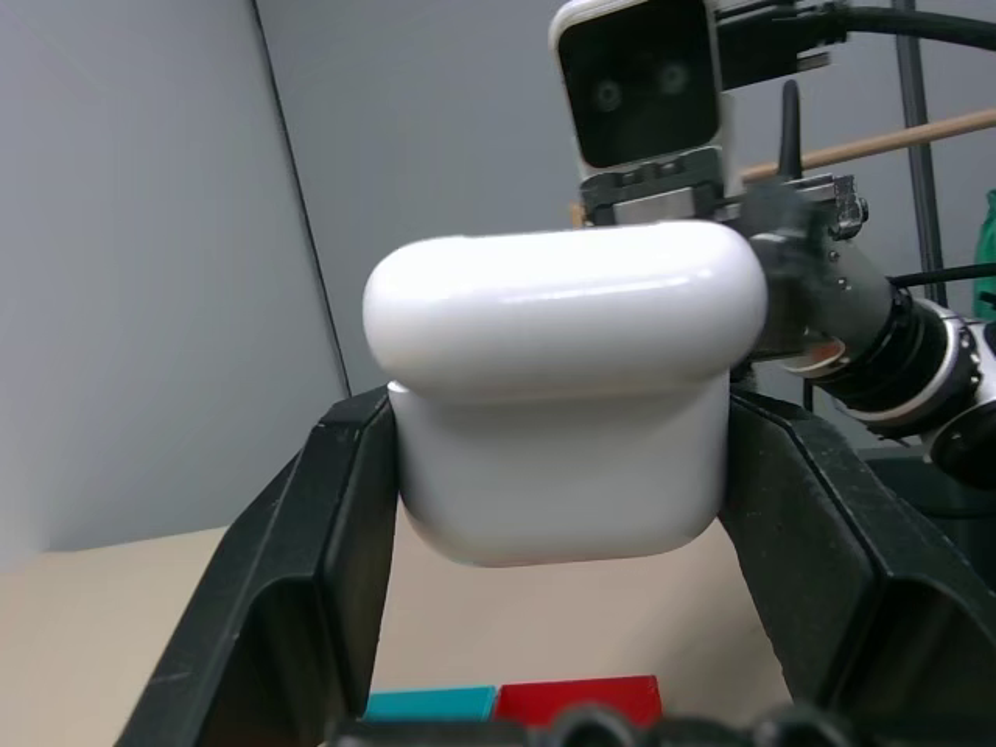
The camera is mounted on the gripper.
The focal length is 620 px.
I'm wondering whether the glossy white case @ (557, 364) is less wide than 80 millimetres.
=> Yes
